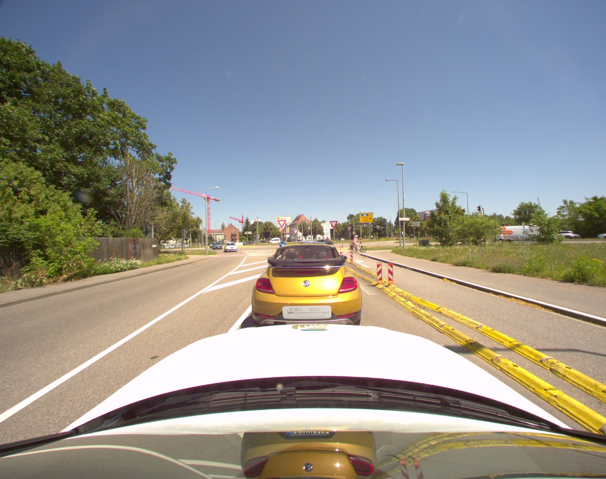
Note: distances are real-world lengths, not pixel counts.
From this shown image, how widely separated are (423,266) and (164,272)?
13.9m

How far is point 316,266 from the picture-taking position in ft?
12.3

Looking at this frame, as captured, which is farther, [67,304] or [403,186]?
[403,186]

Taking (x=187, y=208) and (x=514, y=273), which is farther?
(x=187, y=208)

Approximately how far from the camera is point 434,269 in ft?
32.5

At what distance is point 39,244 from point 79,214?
3.25 meters

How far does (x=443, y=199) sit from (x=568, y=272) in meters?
18.4

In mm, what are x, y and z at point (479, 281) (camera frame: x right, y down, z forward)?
(5393, 1344, 7114)

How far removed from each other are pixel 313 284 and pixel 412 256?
14.5 metres

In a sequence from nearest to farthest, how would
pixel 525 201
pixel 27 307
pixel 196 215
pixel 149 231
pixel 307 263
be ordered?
pixel 307 263
pixel 27 307
pixel 149 231
pixel 196 215
pixel 525 201

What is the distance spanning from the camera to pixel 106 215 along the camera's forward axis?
18.0 metres

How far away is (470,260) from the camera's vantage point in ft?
34.3

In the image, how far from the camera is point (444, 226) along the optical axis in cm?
2309

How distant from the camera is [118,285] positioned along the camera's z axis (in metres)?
9.19

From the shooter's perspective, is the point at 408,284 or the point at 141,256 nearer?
the point at 408,284

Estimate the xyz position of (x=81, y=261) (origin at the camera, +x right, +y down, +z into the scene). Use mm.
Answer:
(-10116, 1026, 10176)

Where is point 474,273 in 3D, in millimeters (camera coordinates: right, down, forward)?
(6192, 1296, 8417)

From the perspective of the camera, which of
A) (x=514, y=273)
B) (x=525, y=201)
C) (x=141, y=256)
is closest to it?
(x=514, y=273)

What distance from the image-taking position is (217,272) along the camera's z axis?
11670mm

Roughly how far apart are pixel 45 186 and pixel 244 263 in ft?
35.8

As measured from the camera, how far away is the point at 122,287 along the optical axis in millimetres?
8865

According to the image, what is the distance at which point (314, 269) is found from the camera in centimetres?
360

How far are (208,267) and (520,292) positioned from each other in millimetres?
14483
